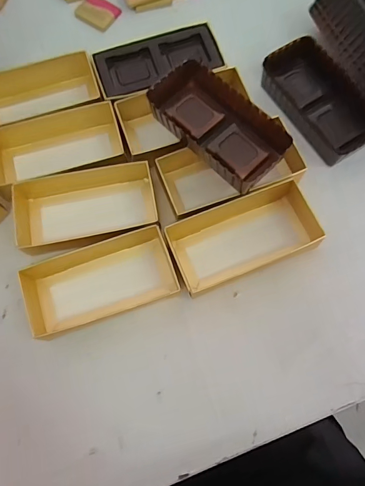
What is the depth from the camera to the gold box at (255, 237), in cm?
31.7
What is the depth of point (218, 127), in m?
0.300
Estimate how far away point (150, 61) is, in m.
0.345
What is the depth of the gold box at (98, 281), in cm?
31.6
